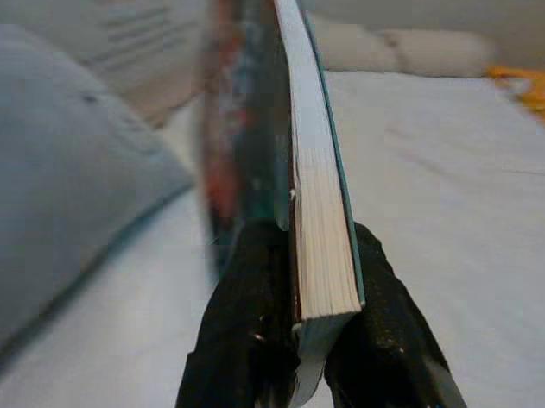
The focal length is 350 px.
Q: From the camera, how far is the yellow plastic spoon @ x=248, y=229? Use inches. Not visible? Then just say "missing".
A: missing
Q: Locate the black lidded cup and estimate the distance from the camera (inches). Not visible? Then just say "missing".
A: missing
